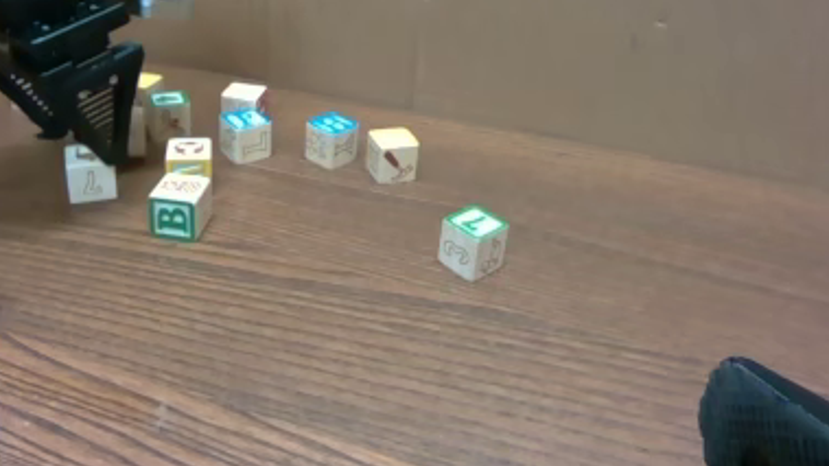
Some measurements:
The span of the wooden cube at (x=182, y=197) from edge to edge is 39 mm.
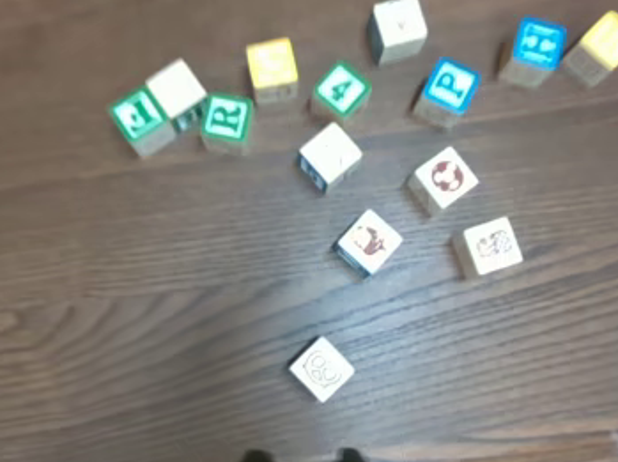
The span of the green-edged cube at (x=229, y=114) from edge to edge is 30 mm.
